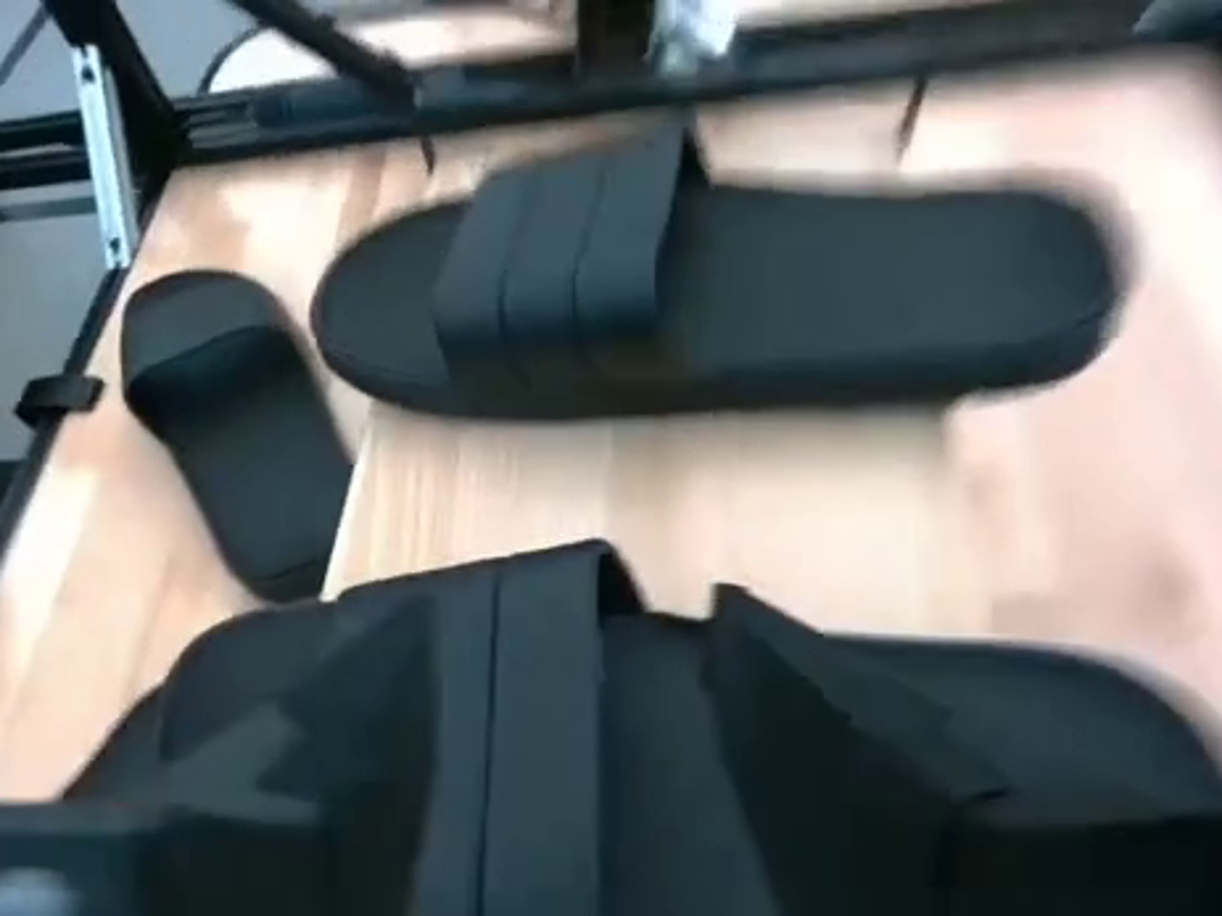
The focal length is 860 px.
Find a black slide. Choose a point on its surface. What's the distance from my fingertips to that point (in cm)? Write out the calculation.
Where the fingertips would meet: at (574, 624), depth ≈ 10.9 cm
Black slide: at (629, 289), depth ≈ 25.4 cm
Forward = object depth - fingertip depth = 25.4 - 10.9 = 14.5 cm
Right of the fingertips ≈ 3.0 cm
Down from the fingertips ≈ -7.5 cm
Straight-line distance = √(forward² + right² + down²) = √(14.5² + 3.0² + (-7.5)²) = 16.6 cm
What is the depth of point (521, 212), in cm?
27.7
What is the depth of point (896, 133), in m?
0.559
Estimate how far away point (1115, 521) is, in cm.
39.2
